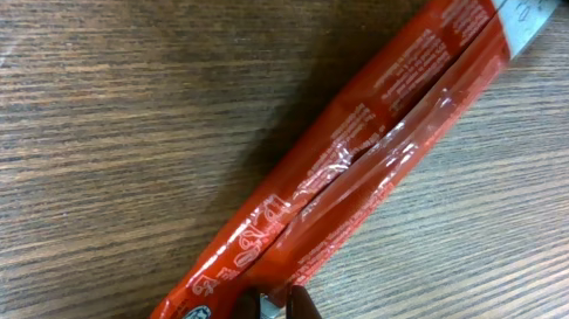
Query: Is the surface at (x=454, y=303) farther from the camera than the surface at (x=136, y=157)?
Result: Yep.
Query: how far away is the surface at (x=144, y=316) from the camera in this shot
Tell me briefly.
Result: 86 mm.
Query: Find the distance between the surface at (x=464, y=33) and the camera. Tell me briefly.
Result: Depth: 80 mm.
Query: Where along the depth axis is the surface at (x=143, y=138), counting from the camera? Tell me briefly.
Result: Depth: 73 mm.
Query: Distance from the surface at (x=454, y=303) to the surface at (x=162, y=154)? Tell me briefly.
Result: Around 124 mm.
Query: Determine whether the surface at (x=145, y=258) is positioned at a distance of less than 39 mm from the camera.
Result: Nope.
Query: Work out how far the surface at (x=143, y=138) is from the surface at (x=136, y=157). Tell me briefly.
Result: About 4 mm.
